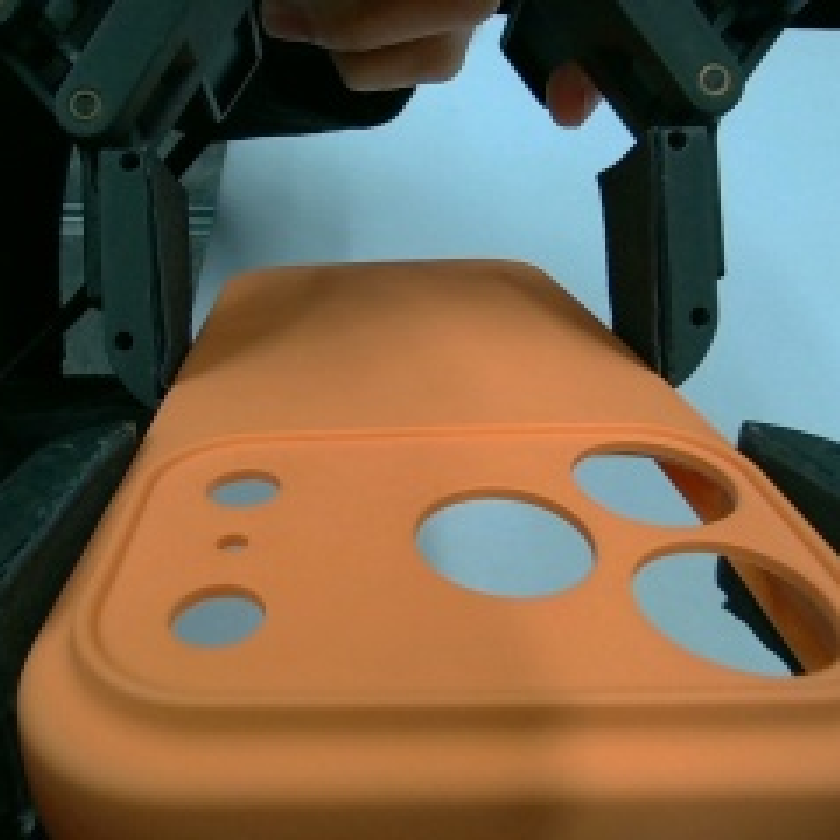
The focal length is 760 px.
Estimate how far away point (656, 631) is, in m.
0.062
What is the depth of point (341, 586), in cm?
6.7
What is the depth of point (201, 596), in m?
0.067
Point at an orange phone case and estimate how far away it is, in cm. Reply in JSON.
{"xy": [421, 708], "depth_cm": 5.5}
